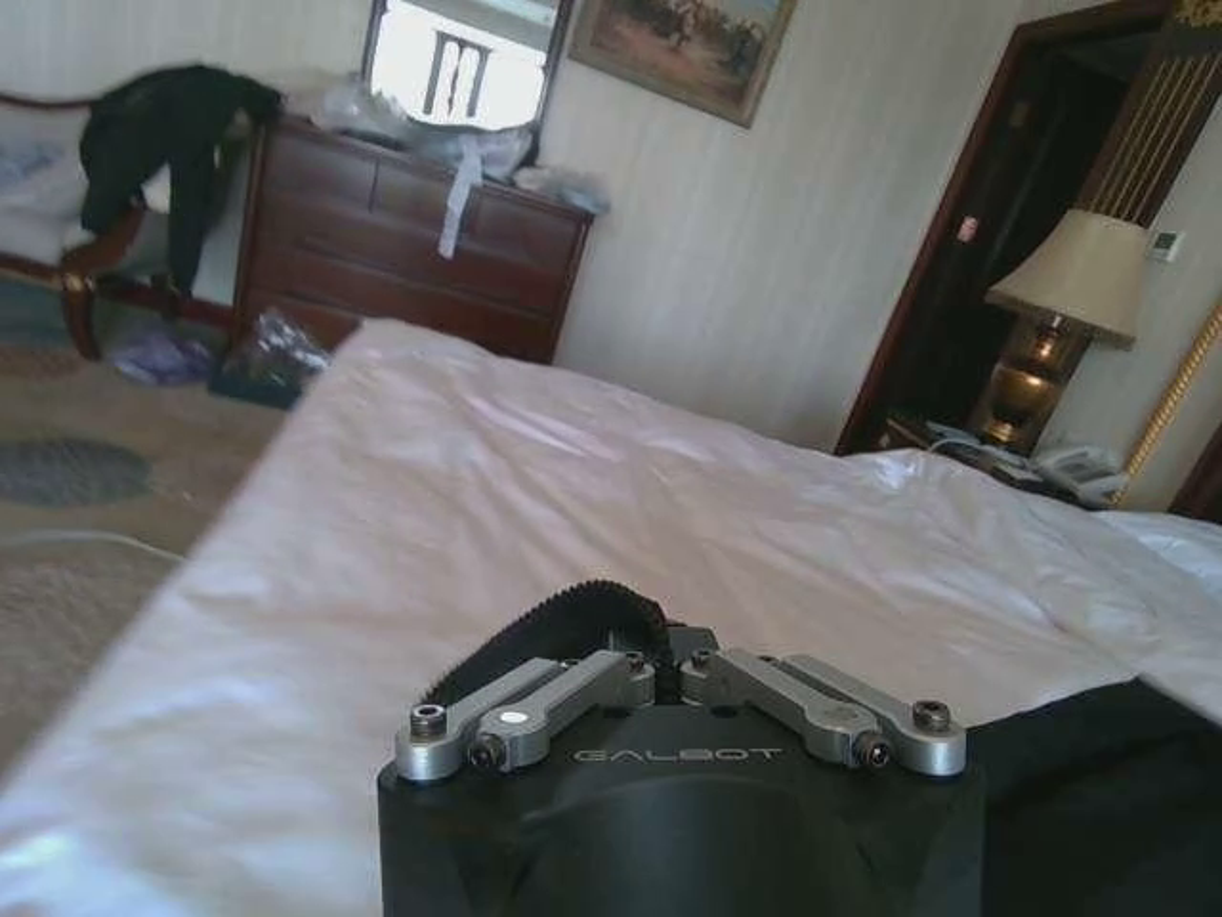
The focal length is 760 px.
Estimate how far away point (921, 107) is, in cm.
325.8
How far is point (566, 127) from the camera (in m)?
3.06
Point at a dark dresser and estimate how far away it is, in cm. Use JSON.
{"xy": [346, 211], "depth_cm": 261.5}
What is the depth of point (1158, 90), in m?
2.39
